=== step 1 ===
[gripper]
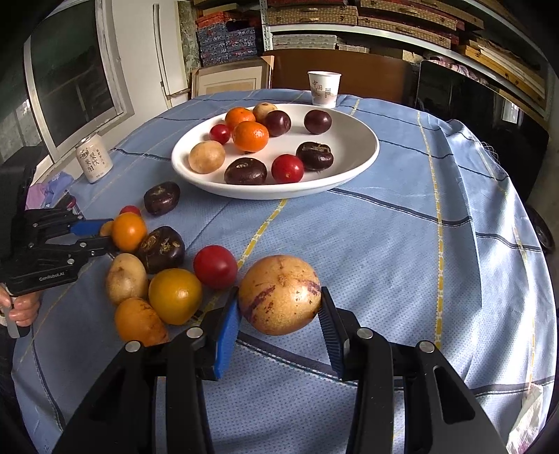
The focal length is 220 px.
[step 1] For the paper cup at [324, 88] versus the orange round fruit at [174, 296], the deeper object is the paper cup.
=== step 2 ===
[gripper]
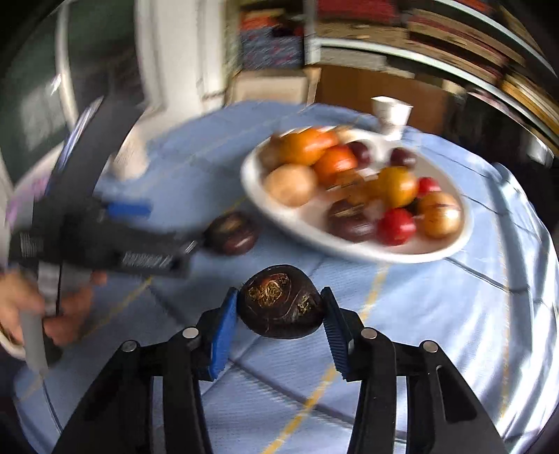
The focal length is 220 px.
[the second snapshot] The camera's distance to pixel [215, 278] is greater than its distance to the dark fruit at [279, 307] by 57 mm.
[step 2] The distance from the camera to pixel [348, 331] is 76 mm.
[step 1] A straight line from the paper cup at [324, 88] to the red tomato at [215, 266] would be 434 mm long.
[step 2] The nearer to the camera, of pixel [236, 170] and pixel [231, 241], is pixel [231, 241].
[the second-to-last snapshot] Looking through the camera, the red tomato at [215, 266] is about 137 mm away.
